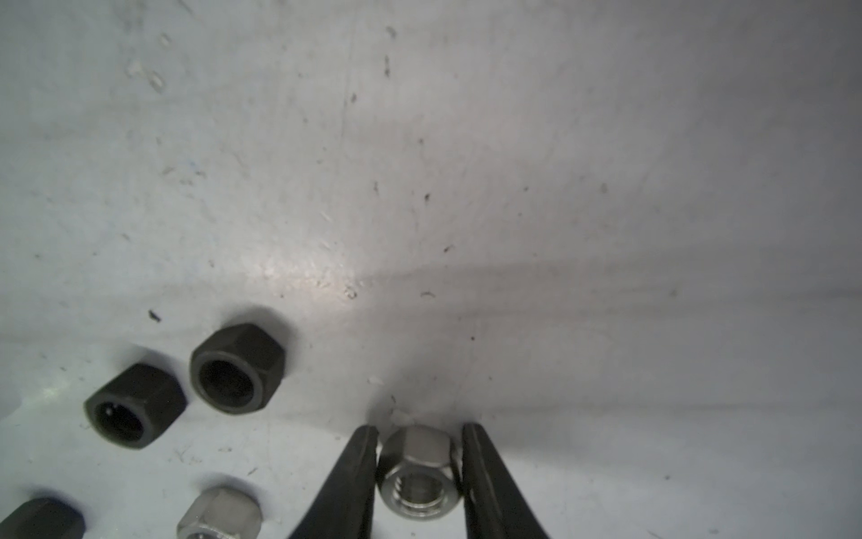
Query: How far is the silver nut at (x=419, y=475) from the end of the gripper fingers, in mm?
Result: 8
